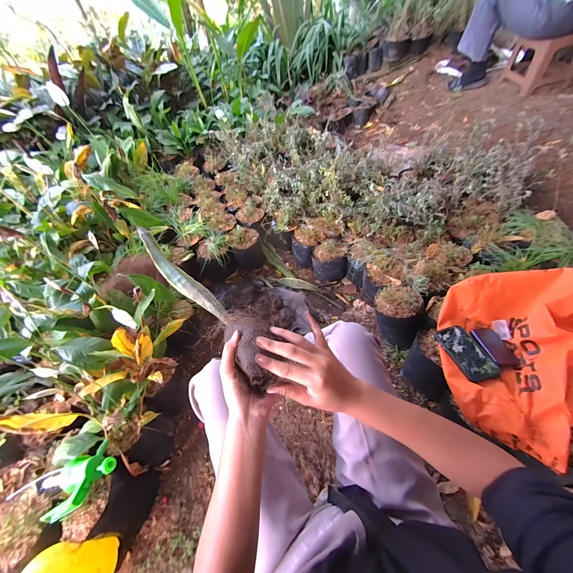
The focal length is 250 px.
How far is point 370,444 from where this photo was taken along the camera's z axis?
0.422 m

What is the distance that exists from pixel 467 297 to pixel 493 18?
1885mm

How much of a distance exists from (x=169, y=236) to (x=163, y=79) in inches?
43.85

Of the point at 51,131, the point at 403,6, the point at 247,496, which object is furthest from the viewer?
the point at 403,6

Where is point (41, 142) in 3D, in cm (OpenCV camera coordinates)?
(-134.3, -78.8, 136.9)

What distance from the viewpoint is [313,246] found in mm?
1136

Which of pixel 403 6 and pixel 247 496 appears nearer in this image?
pixel 247 496

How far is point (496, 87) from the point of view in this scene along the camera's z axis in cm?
155.9

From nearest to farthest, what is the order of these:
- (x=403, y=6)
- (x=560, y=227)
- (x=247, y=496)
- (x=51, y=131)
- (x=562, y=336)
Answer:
(x=247, y=496) < (x=562, y=336) < (x=560, y=227) < (x=51, y=131) < (x=403, y=6)

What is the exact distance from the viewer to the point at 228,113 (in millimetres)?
1587

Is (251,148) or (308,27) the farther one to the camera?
(308,27)

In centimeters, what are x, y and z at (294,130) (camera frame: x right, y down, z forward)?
(4.6, -88.8, 142.8)

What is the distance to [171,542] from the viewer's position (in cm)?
64.5

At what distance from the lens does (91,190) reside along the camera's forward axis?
113.7 centimetres

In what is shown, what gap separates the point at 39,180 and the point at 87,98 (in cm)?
63.8

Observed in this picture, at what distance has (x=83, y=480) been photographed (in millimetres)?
600

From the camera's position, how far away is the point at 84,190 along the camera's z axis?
3.735 feet

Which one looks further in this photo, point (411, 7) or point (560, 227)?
point (411, 7)

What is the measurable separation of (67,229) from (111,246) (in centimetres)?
16.3

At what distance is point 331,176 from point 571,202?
0.979 m

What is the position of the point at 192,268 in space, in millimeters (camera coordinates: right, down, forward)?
(-436, -86, 1160)

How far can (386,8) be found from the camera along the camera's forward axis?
190.2cm

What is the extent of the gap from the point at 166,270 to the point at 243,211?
83.1 centimetres
